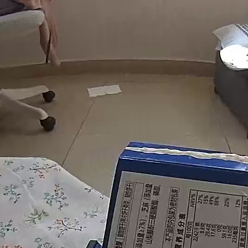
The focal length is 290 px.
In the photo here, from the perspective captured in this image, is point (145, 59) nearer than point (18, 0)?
No

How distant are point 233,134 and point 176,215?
1.08 metres

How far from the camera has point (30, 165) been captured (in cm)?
52.5

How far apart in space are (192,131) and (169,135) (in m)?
0.10

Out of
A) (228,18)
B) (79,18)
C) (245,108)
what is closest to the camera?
(245,108)

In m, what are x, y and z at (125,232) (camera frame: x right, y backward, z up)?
(0.000, -0.100, -0.039)

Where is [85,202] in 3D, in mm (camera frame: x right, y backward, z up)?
(-66, -461, -127)

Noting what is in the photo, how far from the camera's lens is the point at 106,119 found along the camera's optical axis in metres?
1.25

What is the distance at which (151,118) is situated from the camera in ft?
4.05

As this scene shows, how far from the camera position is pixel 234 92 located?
3.852ft

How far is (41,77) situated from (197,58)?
39.46 inches

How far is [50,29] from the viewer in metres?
1.28

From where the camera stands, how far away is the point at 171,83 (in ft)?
5.29

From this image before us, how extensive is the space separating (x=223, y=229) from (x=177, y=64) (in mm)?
1726

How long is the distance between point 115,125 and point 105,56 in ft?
2.51

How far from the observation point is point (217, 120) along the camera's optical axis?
120.4 cm

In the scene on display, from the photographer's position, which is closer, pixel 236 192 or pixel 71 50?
pixel 236 192

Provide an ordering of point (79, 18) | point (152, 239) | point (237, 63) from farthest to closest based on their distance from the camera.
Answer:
point (79, 18)
point (237, 63)
point (152, 239)

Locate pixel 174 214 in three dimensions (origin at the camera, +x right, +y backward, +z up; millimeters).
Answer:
(18, -100, -33)

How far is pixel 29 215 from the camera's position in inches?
16.25

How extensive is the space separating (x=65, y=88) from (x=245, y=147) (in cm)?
104.5

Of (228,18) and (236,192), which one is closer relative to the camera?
(236,192)

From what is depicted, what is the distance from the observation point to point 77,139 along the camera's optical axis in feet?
3.68
